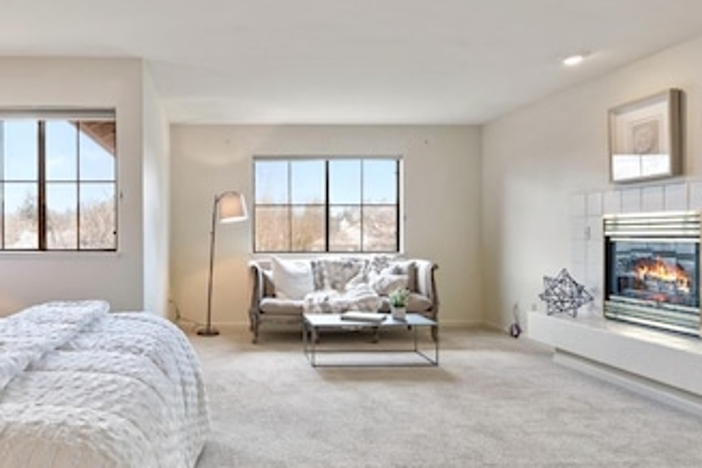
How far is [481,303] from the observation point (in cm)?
783

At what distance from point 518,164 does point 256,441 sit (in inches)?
183

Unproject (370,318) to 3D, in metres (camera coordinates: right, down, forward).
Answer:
(0.12, 0.67, 5.21)

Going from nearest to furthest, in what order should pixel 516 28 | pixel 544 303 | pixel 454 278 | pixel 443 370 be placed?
pixel 516 28 < pixel 443 370 < pixel 544 303 < pixel 454 278

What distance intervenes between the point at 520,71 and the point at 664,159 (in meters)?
1.24

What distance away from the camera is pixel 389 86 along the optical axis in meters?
5.69

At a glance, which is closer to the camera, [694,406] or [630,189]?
[694,406]

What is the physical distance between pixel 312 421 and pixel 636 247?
2.88m

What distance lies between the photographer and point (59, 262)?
4.27 m

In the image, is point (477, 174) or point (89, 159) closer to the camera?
point (89, 159)

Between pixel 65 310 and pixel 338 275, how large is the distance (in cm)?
450

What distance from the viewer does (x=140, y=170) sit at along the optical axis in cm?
432

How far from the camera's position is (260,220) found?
7.40 metres

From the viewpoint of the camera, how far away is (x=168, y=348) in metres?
2.39

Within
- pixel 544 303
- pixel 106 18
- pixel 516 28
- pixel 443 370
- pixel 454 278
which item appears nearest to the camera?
pixel 106 18

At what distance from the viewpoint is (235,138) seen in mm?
7243

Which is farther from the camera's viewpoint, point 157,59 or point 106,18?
point 157,59

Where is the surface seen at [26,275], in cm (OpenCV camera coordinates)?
(-227, 29, 425)

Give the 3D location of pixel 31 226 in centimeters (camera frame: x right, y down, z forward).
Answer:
(-249, -6, 473)

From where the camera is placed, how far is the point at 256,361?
5.23 metres

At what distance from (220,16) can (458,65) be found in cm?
207

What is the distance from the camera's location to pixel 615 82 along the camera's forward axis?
5401 millimetres

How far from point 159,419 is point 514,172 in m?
5.89
